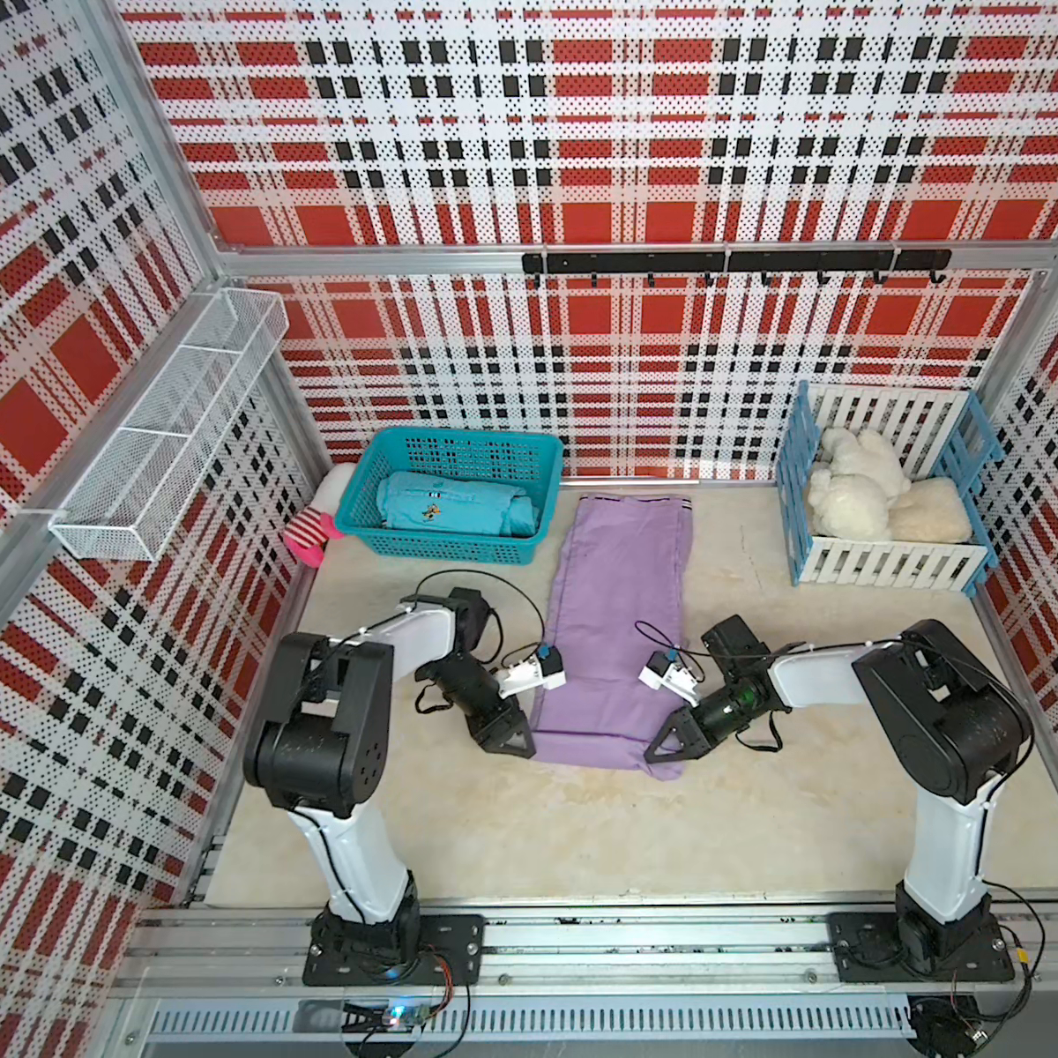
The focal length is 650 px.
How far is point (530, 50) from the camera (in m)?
0.741
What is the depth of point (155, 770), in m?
0.809
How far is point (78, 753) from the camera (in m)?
0.691
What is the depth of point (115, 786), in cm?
74.2
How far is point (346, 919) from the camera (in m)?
0.635
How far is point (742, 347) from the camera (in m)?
1.068
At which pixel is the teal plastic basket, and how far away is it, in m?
(411, 498), 1.102 m
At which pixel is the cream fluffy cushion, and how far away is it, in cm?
(932, 513), 106.8 cm
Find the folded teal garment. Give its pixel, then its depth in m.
(404, 501), 1.106 m
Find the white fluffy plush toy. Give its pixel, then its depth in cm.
(851, 498), 98.1 cm
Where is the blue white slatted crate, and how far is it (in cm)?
(877, 483), 104.0 cm
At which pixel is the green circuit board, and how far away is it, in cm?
(406, 1016), 70.2 cm
